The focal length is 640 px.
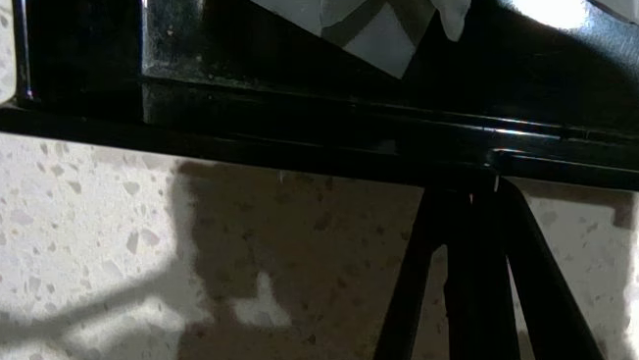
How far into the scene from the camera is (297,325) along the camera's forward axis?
173 millimetres

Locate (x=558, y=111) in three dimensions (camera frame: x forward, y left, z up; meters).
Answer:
(0.147, -0.057, 0.017)

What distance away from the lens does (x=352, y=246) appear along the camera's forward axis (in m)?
0.165

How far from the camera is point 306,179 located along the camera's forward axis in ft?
0.537

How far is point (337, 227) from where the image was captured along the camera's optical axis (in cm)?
16.5

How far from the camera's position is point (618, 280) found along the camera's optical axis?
0.508 ft

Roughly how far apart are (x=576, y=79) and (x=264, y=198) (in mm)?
82

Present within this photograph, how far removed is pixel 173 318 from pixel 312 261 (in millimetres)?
42

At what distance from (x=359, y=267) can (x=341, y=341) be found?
2.2 cm

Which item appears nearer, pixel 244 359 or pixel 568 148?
pixel 568 148

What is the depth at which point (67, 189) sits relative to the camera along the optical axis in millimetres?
176

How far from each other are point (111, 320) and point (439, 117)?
4.15 inches

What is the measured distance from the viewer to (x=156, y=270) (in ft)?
0.581

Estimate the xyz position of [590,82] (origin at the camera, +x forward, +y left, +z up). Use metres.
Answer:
(0.144, -0.064, 0.023)

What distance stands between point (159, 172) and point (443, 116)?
0.240 feet

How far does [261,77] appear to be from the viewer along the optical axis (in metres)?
0.158

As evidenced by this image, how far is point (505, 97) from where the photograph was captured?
0.149m

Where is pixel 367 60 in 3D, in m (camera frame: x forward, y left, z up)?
(0.152, -0.012, 0.028)

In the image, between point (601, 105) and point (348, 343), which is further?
point (348, 343)

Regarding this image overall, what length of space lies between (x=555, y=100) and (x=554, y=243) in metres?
0.037
